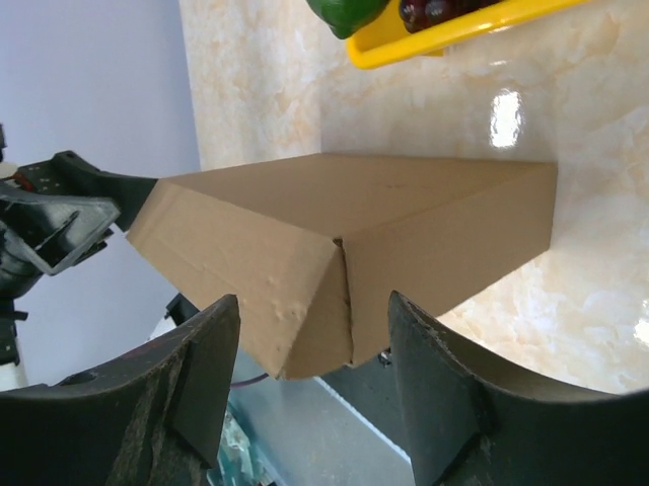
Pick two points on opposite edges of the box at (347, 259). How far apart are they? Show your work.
Physical size ≈ 24.6 cm
Endpoints: (176, 286), (551, 229)
Size in the image = √((551 − 176)² + (286 − 229)²) = 379 px
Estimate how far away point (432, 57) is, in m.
0.313
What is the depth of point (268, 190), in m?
0.247
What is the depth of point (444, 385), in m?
0.082
